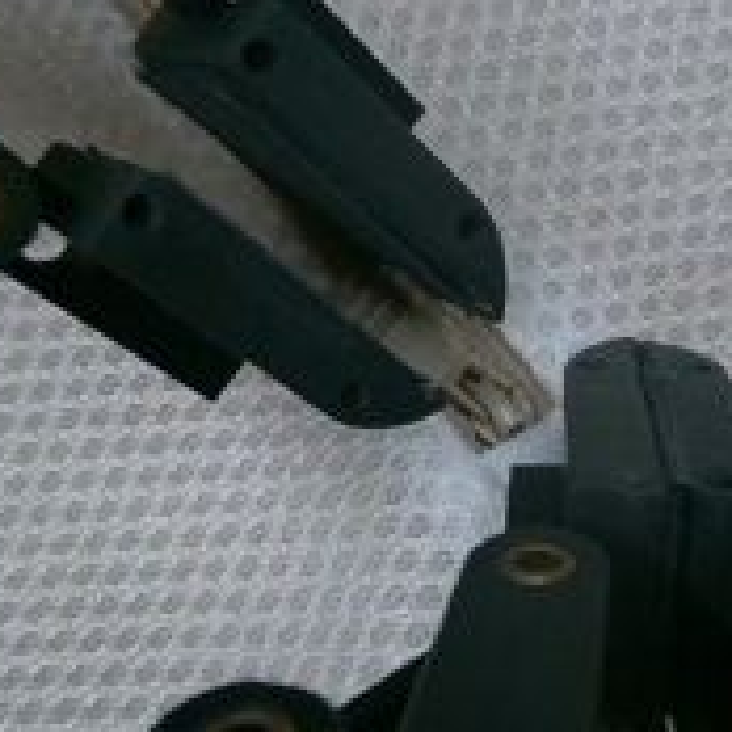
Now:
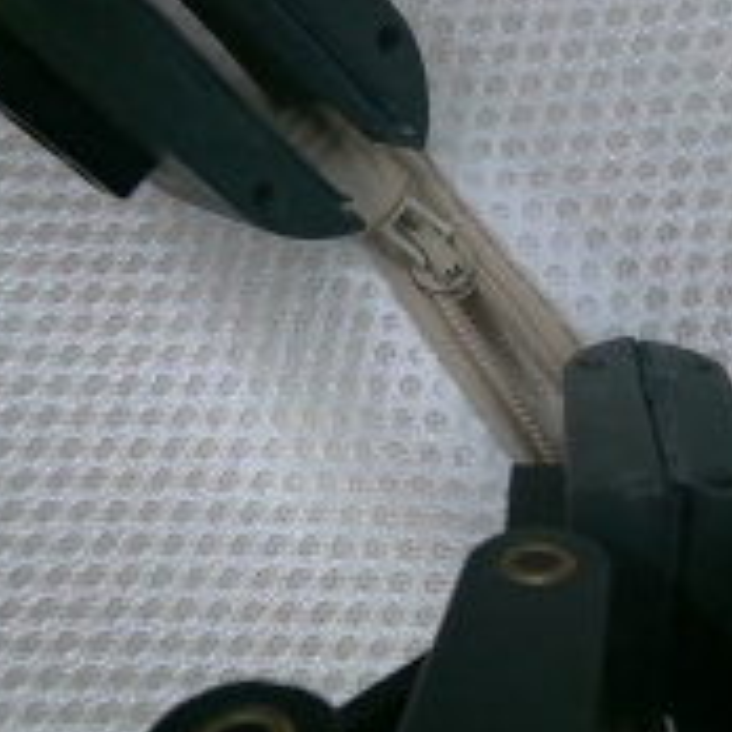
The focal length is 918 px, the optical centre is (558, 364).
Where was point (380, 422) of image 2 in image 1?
hidden
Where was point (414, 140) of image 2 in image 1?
moved
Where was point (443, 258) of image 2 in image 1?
moved
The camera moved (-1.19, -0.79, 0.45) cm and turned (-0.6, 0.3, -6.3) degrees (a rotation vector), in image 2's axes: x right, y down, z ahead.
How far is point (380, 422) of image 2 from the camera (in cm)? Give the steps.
Match in image 1: hidden, so can't triangulate
Estimated depth ≈ 11.3 cm
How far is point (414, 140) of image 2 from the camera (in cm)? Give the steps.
Match in image 1: it moved, so can't triangulate
Estimated depth ≈ 9.7 cm
